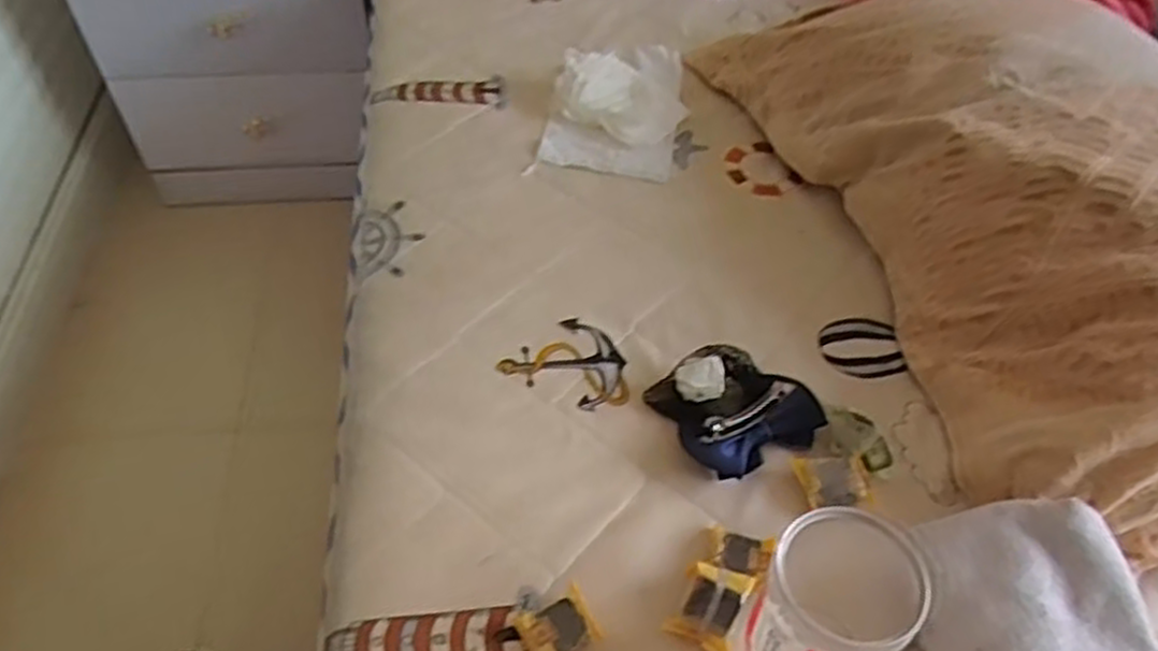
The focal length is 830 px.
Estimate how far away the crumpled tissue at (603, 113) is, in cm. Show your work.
Edges: (552, 114), (688, 114)
True span ≈ 14.6 cm
Span in the image = 688 - 552 = 136 px
Distance = focal length · true span / span in the image = 830 · 14.6 / 136 = 89.1 cm
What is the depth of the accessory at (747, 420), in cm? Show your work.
Edges: (712, 344), (801, 449)
True span ≈ 10.9 cm
Span in the image = √((801 - 712)² + (449 - 344)²) = 138 px
Distance = focal length · true span / span in the image = 830 · 10.9 / 138 = 65.6 cm
